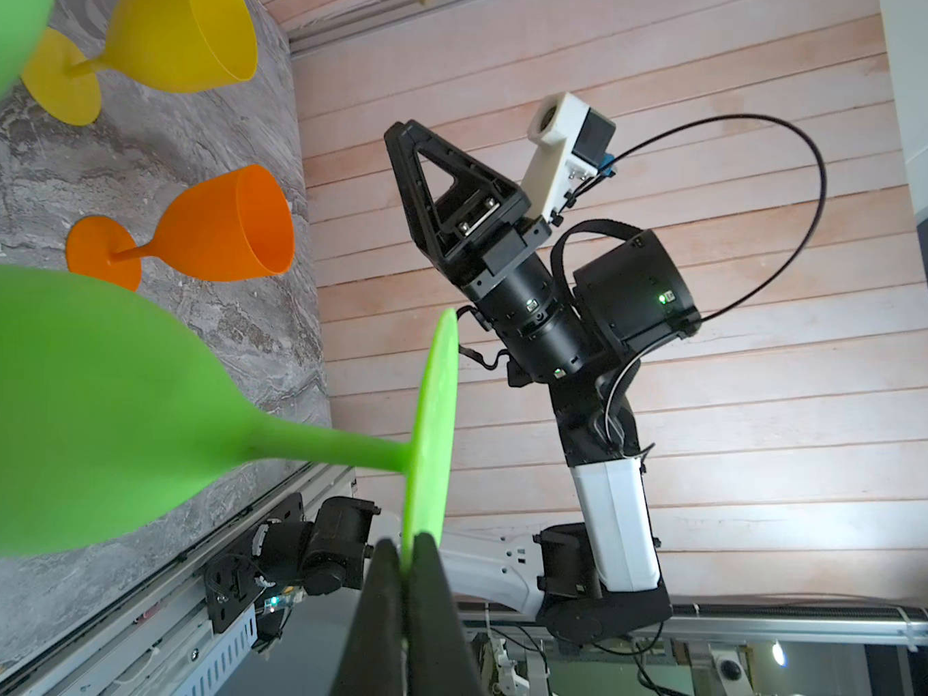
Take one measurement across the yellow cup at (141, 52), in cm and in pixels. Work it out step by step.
Physical size ~ 18.3 cm
Endpoints: (38, 102), (244, 4)
Size in pixels = sqrt((244 - 38)**2 + (102 - 4)**2) = 228 px
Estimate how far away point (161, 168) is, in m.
0.488
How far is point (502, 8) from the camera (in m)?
0.795
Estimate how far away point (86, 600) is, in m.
0.349
